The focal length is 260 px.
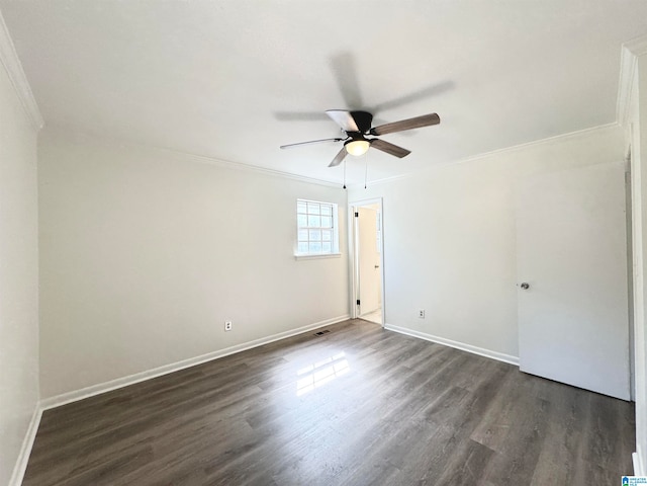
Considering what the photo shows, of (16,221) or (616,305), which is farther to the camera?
(616,305)

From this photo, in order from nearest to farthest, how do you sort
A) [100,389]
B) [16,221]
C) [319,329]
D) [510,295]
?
[16,221]
[100,389]
[510,295]
[319,329]

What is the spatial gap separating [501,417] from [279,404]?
1.82 meters

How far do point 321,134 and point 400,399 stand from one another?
255 centimetres

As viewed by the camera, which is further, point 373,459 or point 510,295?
point 510,295

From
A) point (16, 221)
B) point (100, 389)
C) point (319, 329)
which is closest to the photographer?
point (16, 221)

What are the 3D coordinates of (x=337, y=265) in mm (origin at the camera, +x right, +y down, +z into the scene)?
(245, 408, 4660)

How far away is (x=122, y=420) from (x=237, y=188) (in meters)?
2.58

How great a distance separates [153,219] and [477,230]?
3804mm

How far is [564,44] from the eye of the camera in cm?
142

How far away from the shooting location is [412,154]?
3.10 meters

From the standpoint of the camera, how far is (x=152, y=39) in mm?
1344

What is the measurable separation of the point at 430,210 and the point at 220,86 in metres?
3.02

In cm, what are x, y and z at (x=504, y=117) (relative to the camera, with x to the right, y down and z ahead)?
(157, -108, 225)

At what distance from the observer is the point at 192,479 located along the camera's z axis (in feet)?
5.13

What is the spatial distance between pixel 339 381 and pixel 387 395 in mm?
499

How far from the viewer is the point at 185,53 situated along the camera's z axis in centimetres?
144

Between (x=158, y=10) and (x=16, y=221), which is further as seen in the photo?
(x=16, y=221)

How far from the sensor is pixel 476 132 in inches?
99.6

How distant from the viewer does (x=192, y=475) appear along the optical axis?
1.59 m

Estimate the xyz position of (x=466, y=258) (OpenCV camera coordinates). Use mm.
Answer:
(1851, 203, 3365)

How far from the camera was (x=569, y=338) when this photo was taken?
8.23 ft

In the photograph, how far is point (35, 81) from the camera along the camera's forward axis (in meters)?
1.66
